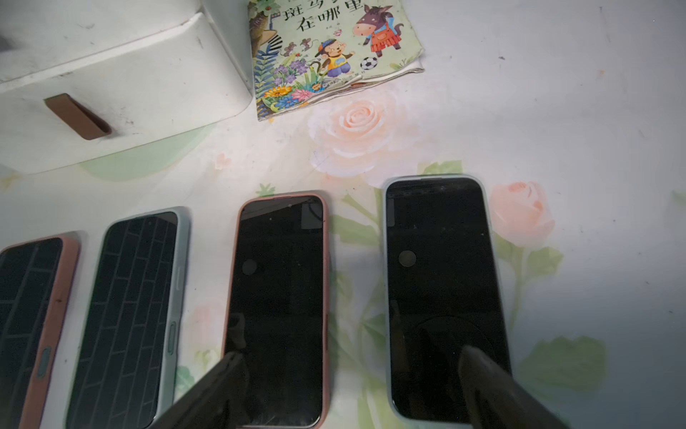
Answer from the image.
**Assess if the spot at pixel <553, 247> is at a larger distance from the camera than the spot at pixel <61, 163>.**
no

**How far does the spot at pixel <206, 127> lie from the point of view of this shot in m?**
0.252 m

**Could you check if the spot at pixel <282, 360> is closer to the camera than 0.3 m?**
yes

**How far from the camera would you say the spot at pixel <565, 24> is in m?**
0.229 m

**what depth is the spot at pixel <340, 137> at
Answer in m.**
0.223 m

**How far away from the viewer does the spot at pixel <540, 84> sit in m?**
0.212 m

